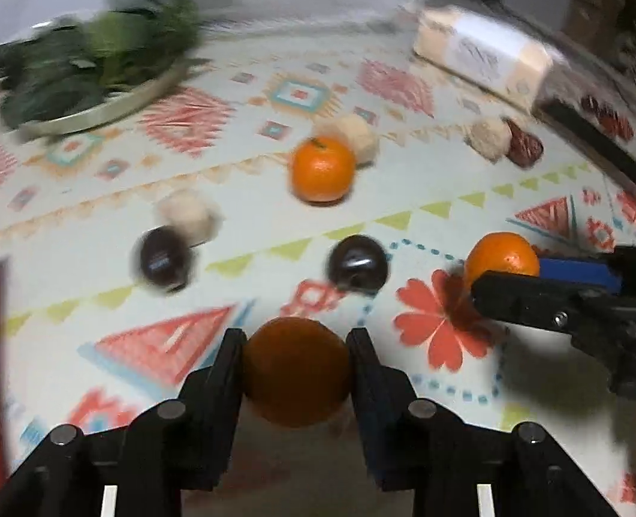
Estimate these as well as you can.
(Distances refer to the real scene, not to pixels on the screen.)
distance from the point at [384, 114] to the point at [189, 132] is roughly 14.8 cm
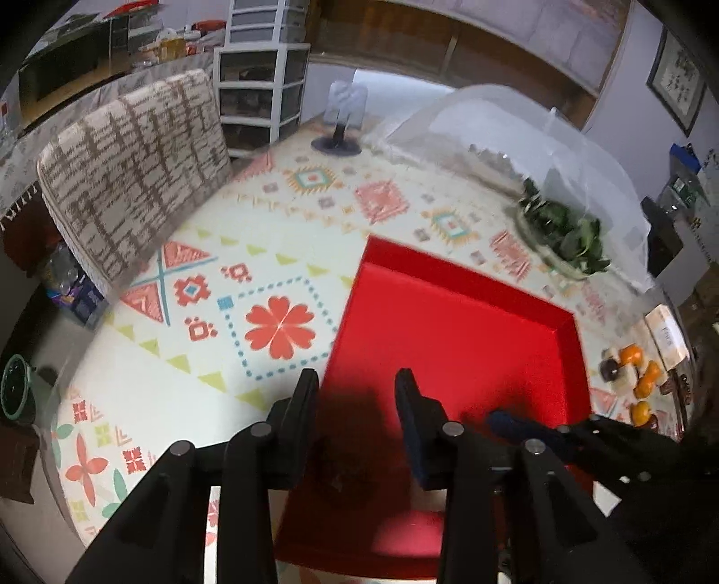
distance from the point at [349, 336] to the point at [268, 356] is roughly 6.0 cm
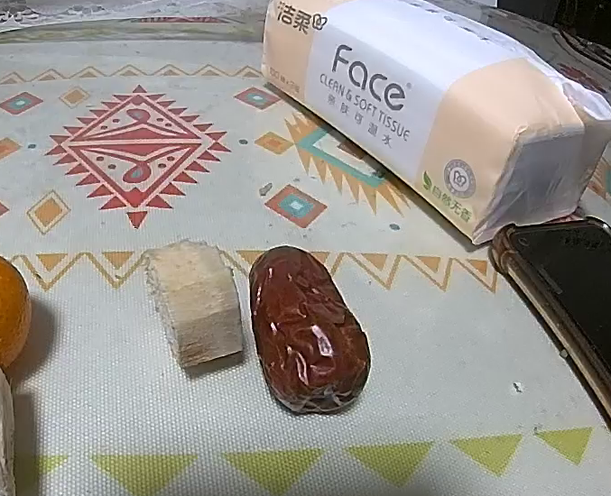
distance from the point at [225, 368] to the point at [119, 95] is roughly 16.8 cm
